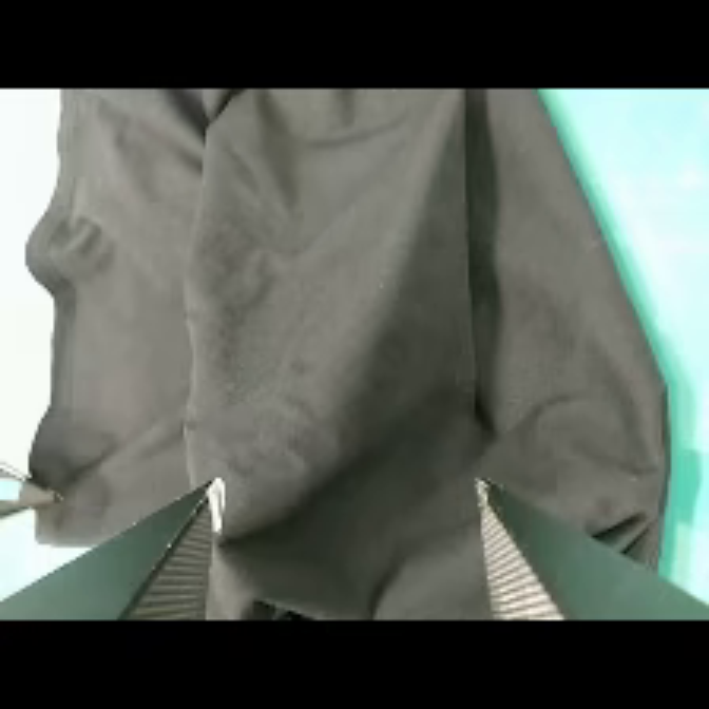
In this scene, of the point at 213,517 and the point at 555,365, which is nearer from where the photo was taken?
the point at 213,517

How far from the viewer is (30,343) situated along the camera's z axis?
1.855 ft

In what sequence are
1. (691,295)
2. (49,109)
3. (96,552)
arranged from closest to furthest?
(96,552) < (691,295) < (49,109)

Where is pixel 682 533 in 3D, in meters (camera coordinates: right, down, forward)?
(0.154, 0.057, 0.300)

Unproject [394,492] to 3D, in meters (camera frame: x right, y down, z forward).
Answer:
(0.041, 0.047, 0.348)

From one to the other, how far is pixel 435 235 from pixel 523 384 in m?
0.08

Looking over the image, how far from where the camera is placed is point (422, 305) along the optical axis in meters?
0.34

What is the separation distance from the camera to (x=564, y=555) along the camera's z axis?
12.1 centimetres

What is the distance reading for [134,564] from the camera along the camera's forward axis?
0.398ft

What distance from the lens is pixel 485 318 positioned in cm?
34.8

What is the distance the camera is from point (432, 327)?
1.129 feet

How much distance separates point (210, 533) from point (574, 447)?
21.3cm

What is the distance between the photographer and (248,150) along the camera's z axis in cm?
39.8

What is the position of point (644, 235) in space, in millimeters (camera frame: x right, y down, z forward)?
(143, -67, 309)

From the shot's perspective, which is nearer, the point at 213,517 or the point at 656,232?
the point at 213,517

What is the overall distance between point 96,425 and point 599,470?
34.3cm

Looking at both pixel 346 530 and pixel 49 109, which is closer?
pixel 346 530

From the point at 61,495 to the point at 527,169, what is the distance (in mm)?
388

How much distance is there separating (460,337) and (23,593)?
27.2 cm

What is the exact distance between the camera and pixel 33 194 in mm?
567

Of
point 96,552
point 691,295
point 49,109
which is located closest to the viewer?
point 96,552

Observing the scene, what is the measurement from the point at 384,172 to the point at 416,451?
141mm

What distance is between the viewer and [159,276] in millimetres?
482
